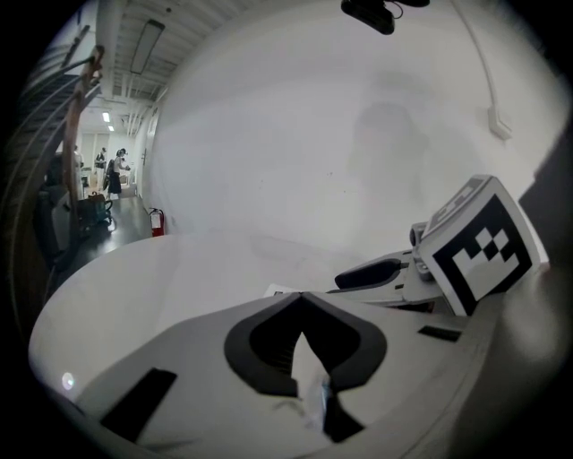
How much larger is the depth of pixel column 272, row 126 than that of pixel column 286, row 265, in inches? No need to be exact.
5
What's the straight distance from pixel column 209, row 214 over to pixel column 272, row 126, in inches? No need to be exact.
19
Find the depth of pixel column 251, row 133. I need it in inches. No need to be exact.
17
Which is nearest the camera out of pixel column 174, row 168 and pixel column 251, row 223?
pixel column 251, row 223
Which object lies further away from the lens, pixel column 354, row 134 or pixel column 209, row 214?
pixel column 209, row 214
